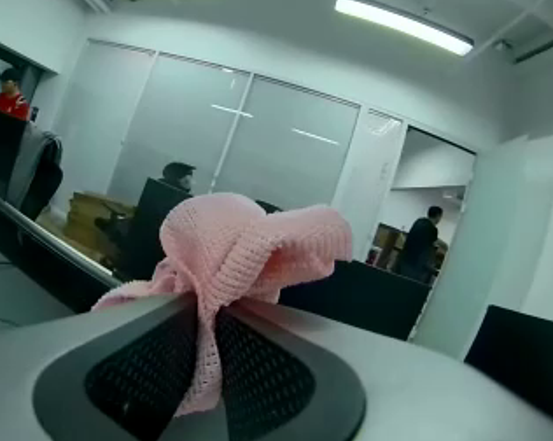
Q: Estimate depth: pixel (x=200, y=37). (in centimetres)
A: Pixel (x=200, y=37) appears at a camera distance of 234.2 cm.
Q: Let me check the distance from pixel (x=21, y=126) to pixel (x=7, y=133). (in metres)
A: Pixel (x=7, y=133) lies at a distance from pixel (x=21, y=126) of about 0.060 m.
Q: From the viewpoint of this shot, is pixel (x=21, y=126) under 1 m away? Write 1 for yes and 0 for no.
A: 1
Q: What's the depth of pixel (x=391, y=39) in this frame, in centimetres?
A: Pixel (x=391, y=39) has a depth from the camera of 237.1 cm.
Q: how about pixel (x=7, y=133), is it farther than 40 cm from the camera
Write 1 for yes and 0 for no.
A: 1
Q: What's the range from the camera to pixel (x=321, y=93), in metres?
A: In this image, the depth of pixel (x=321, y=93) is roughly 2.451 m.
